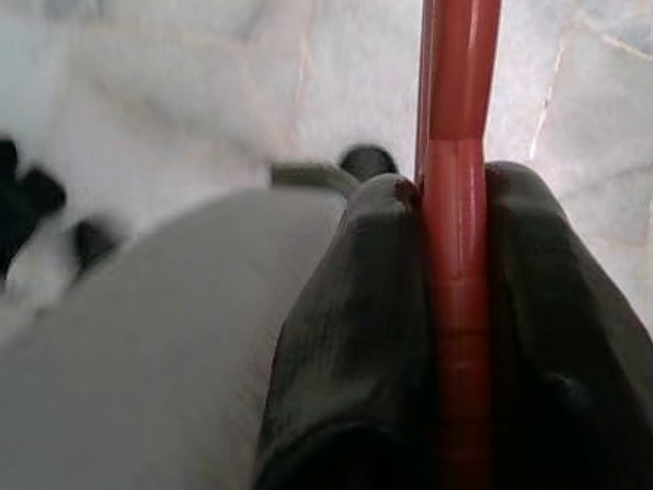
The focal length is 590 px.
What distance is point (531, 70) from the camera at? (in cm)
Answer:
Roughly 57.7 cm.
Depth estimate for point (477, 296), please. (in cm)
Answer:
Roughly 6.9 cm.
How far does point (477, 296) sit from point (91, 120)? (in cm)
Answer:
Roughly 64.3 cm.
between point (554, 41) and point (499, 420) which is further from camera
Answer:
Point (554, 41).
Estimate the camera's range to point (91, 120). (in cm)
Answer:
Roughly 63.6 cm.
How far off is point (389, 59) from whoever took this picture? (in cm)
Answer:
Roughly 58.6 cm.
